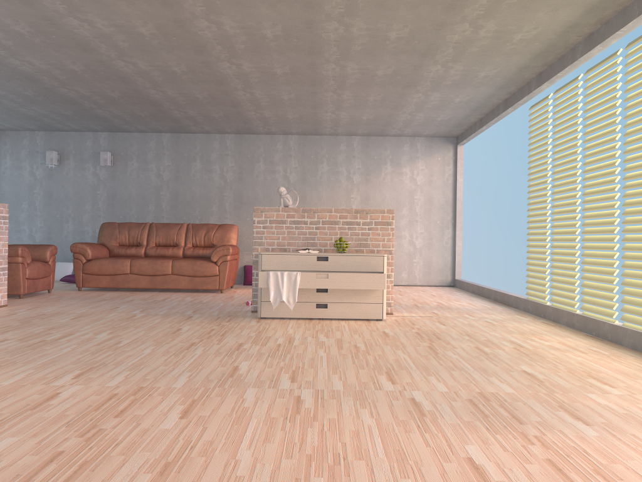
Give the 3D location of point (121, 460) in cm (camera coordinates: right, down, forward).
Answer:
(-65, 72, 182)

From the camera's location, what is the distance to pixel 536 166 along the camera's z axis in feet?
18.9

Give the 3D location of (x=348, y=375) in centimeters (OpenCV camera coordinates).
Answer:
(15, 73, 302)

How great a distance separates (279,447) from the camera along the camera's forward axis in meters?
1.95

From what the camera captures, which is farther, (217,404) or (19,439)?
(217,404)

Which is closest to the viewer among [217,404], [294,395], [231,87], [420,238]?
[217,404]

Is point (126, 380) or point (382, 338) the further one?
point (382, 338)

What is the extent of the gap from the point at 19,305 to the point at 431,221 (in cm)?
611

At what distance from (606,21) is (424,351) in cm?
294

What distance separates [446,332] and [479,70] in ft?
9.02

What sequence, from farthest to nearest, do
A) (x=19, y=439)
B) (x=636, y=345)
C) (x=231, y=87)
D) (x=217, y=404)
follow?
(x=231, y=87) → (x=636, y=345) → (x=217, y=404) → (x=19, y=439)

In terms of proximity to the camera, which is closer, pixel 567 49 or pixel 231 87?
pixel 567 49

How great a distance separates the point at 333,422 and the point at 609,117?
137 inches

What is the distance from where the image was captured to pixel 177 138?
30.2ft

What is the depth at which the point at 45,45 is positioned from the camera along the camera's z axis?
5.08m

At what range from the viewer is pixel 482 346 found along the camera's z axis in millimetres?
3946

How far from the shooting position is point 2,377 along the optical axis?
286cm

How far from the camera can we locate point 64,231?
922 centimetres

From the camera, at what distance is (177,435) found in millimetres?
2060

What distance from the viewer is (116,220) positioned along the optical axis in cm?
922

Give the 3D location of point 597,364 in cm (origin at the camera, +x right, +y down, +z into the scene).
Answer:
(169, 75, 340)

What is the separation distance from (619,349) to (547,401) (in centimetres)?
170

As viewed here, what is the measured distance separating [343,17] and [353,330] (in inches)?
97.7
